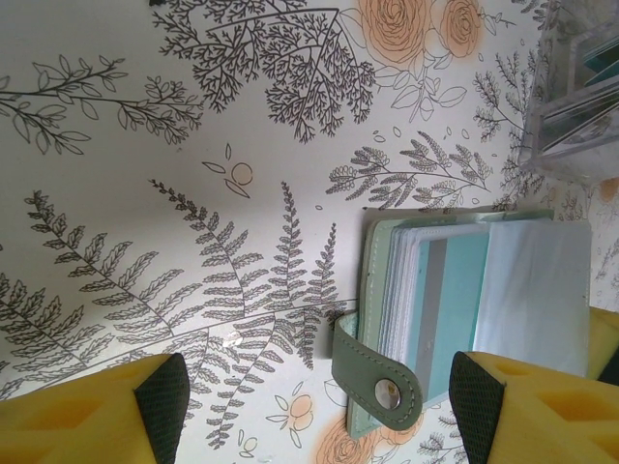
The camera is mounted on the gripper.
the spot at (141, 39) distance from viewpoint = 10.0 centimetres.
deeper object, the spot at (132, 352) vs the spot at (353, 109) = The spot at (353, 109).
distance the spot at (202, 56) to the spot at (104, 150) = 3.9 centimetres.
